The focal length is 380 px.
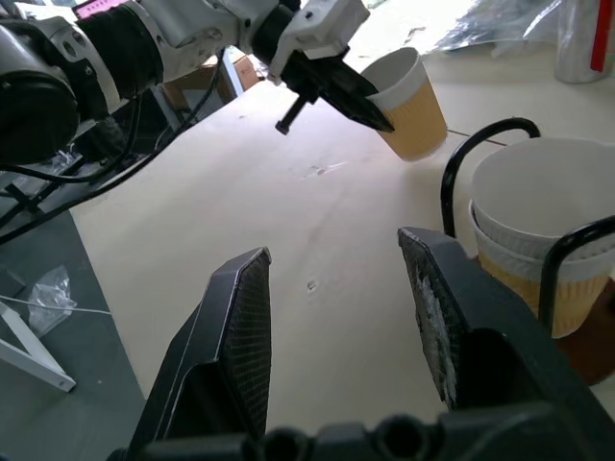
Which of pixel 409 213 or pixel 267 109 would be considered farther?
pixel 267 109

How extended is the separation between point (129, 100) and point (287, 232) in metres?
0.19

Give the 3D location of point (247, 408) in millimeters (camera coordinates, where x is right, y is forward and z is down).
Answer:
(-10, 69, 33)

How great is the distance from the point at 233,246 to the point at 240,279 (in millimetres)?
326

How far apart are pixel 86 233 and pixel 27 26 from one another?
35.0 centimetres

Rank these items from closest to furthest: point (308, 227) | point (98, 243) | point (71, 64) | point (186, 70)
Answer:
point (71, 64) → point (186, 70) → point (308, 227) → point (98, 243)

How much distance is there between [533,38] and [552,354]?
49.4cm

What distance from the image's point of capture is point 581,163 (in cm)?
17.4

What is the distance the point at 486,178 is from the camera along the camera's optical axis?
191 millimetres

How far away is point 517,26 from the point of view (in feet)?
1.48

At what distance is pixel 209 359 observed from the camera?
6.3 cm

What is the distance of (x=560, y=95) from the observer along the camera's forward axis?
1.342 ft

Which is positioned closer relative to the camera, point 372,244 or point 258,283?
point 258,283

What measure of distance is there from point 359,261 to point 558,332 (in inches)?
6.17

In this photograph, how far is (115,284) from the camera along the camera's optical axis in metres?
0.42

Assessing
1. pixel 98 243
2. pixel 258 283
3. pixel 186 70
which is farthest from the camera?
pixel 98 243

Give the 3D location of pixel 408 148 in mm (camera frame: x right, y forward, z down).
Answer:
(99, 357, -77)

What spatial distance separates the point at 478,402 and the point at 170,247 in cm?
41.1

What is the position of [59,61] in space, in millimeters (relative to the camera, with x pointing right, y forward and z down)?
(-153, 233, -105)

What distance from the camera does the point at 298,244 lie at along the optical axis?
1.216 ft

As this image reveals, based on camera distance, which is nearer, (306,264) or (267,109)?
(306,264)

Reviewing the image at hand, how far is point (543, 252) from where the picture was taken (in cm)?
15.9

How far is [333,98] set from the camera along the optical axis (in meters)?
0.31
